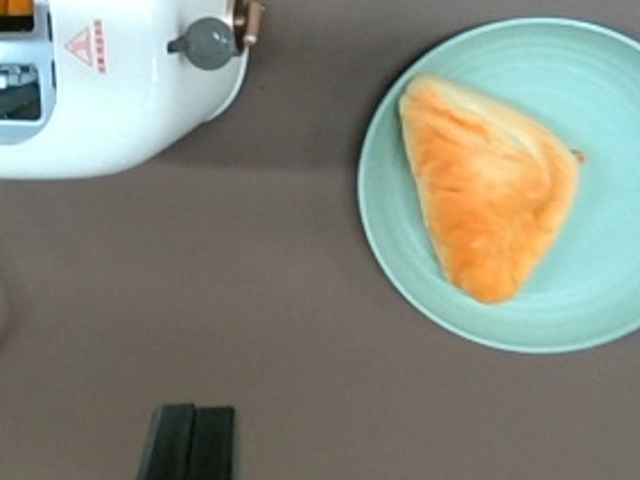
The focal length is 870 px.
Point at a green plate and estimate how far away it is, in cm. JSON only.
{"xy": [638, 238], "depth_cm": 50.6}
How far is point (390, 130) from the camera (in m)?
0.520
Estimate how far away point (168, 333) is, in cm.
60.2
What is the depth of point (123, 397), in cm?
62.2
